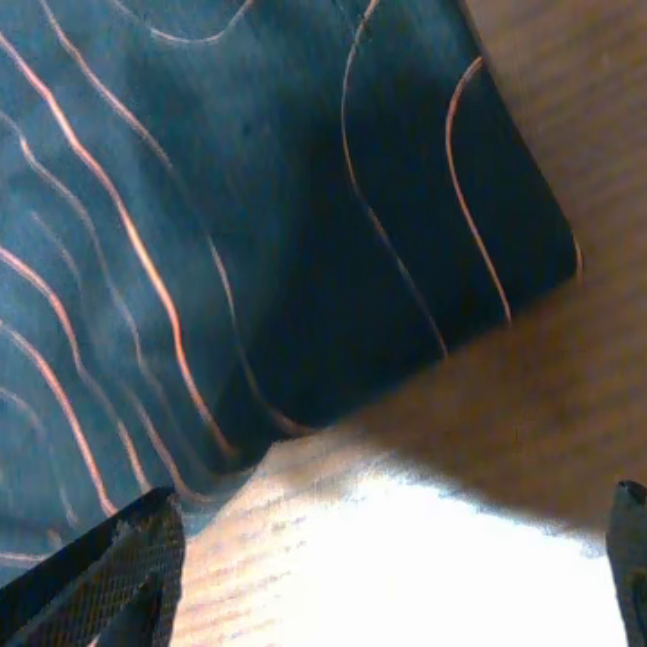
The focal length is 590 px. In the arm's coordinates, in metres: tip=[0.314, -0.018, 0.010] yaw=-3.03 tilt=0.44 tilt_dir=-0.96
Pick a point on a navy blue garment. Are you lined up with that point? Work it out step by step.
Navy blue garment: at (191, 207)
Spot straight below the gripper: (417, 489)
Gap right in the picture ~ -0.049 m
Gap up in the picture ~ 0.057 m
Picture right, in the arm's axes = (cos(yaw), sin(yaw)) = (cos(-3.03), sin(-3.03)) = (-0.994, -0.111)
Picture up, in the arm's axes = (-sin(yaw), cos(yaw)) = (0.111, -0.994)
Move = gap right * picture right + gap up * picture up = -0.049 * (-0.994, -0.111) + 0.057 * (0.111, -0.994) = (0.055, -0.051) m
Goal = tip + move = (0.314, -0.018) + (0.055, -0.051) = (0.369, -0.069) m
Distance to move = sqrt(0.055**2 + (-0.051)**2) = 0.075 m
Lined up (within 0.02 m)? 0.075 >= 0.02, so no
